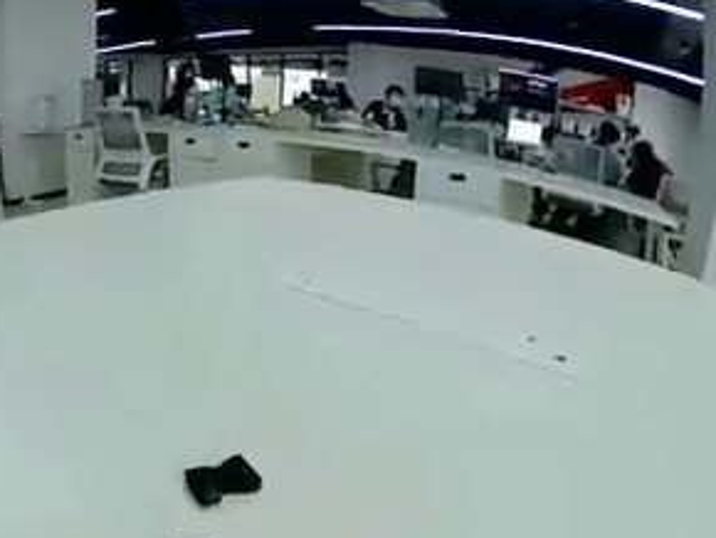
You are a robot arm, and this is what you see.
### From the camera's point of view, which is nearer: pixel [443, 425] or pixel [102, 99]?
Pixel [443, 425].

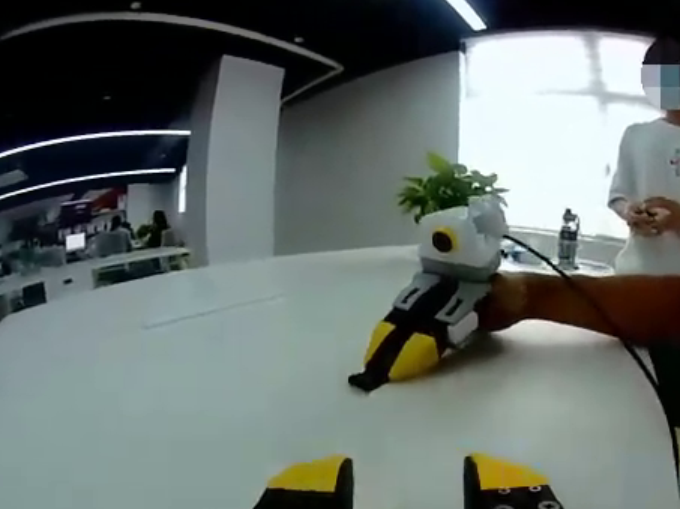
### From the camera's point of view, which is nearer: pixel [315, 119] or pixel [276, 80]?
Pixel [276, 80].

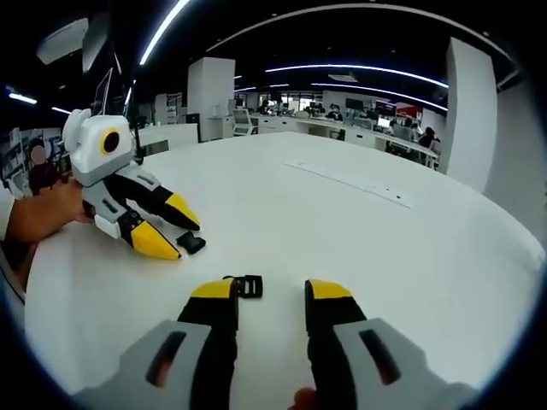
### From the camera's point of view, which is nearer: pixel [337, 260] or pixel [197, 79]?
Pixel [337, 260].

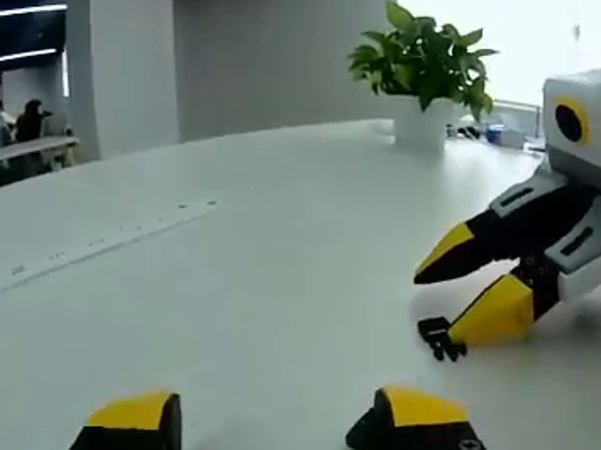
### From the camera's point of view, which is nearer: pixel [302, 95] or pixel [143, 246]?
Pixel [143, 246].

